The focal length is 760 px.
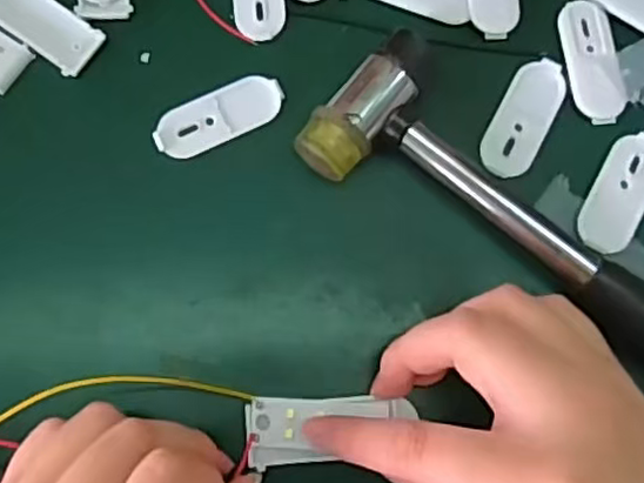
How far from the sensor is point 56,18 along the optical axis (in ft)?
0.92

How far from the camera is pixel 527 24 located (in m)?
0.29

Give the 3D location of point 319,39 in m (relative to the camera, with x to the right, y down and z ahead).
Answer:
(-0.001, -0.079, 0.290)

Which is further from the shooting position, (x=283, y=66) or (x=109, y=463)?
(x=283, y=66)

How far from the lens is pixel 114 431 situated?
22.3 centimetres

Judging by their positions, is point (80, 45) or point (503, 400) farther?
point (80, 45)

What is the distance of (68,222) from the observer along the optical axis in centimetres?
27.7

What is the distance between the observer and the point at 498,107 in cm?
29.1

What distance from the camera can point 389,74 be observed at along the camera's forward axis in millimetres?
265

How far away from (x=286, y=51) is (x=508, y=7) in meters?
0.09

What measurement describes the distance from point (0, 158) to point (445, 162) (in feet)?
0.54

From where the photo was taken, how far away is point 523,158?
28.8 centimetres

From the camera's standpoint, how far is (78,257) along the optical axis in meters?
0.28

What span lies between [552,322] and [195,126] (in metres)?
0.14

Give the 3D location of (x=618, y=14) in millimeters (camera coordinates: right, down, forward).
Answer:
(116, -90, 298)

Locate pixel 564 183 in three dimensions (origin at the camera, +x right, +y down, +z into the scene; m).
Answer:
(0.089, -0.022, 0.287)

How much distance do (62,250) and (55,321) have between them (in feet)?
0.08

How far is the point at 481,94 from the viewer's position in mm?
293

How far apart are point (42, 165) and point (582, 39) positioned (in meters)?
0.21

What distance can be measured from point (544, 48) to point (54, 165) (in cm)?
19.3

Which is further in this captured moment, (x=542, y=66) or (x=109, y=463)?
(x=542, y=66)
